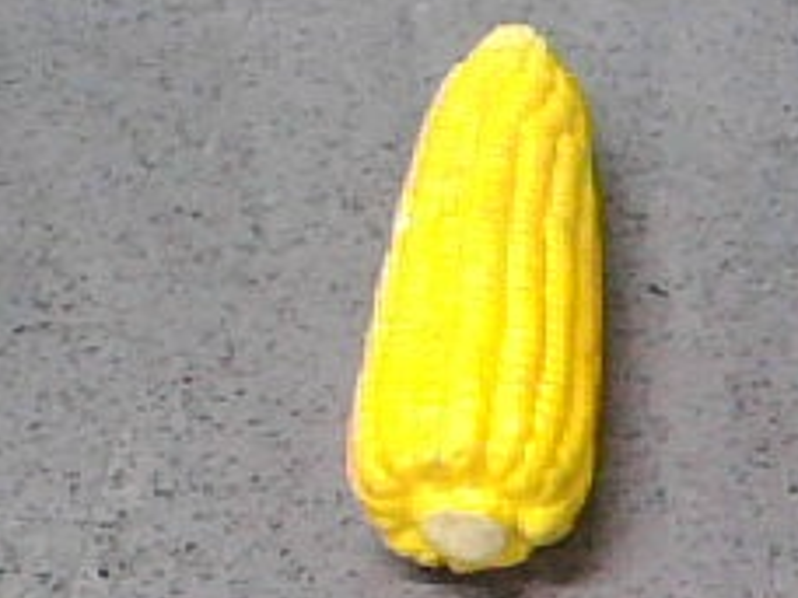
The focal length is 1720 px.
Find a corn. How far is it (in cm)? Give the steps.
Pixel: (481, 312)
Edges: (376, 300), (603, 300)
Size in the image = 603 - 376 = 227 px
Physical size ≈ 5.1 cm
Distance = focal length · physical size / size in the image = 1720 · 5.1 / 227 = 38.6 cm
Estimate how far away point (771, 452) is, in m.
0.40
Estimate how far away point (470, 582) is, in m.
0.37
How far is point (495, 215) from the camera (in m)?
0.39
